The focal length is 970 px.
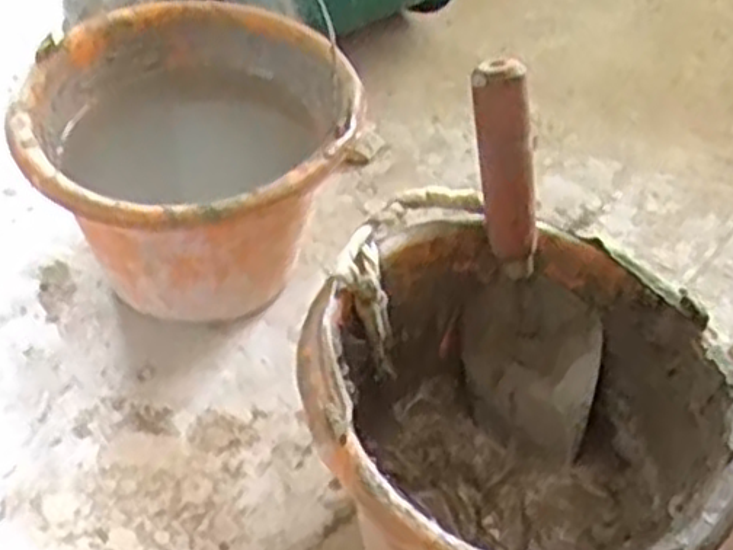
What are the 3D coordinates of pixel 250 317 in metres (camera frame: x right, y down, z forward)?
(-0.092, 0.034, 0.769)

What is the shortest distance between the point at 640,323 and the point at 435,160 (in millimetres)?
344

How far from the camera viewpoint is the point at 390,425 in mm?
645

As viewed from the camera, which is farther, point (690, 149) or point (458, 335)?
point (690, 149)

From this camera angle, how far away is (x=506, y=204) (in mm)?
556

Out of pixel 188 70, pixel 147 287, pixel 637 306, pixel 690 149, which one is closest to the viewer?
pixel 637 306

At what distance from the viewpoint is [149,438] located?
0.683 metres

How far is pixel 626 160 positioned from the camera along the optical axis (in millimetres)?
912

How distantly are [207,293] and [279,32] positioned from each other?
0.205 meters

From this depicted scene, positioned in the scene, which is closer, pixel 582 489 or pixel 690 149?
pixel 582 489

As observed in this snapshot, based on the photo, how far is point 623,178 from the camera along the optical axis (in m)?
0.917

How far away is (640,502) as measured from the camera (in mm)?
577

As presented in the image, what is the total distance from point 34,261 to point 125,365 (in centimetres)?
13.5

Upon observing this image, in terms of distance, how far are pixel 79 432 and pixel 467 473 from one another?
0.277 metres

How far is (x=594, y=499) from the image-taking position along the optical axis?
610 millimetres

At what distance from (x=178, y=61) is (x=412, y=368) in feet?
1.166

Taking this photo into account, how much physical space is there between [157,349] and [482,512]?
281 mm

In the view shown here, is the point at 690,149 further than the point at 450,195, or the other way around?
the point at 690,149

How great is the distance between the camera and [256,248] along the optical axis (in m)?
0.693

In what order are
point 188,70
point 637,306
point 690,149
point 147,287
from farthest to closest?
point 690,149
point 188,70
point 147,287
point 637,306

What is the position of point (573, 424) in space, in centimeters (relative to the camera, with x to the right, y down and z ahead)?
(13.6, 9.8, 63.6)

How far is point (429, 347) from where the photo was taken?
648mm

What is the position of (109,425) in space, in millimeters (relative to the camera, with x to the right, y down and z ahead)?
(-185, 108, 692)
